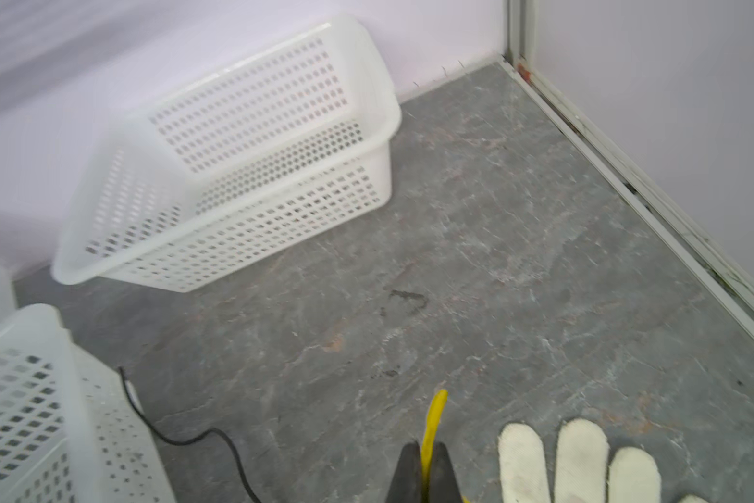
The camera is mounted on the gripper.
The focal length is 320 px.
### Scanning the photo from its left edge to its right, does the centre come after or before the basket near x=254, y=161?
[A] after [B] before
[A] after

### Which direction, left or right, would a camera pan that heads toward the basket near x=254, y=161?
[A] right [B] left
[B] left

